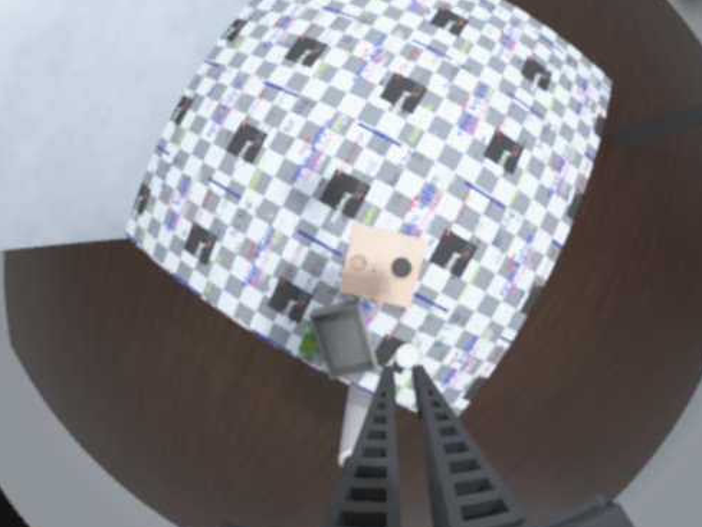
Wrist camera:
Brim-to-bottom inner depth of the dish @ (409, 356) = 1.5 cm
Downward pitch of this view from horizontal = 80 deg
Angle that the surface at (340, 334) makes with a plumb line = 90 deg
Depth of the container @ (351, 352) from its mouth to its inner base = 3.4 cm
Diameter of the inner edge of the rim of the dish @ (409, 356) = 4.8 cm
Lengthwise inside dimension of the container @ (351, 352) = 12.3 cm
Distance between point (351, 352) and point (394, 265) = 19.3 cm
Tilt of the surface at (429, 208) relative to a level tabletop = 0 deg
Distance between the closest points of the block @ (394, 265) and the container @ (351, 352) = 1.2 cm
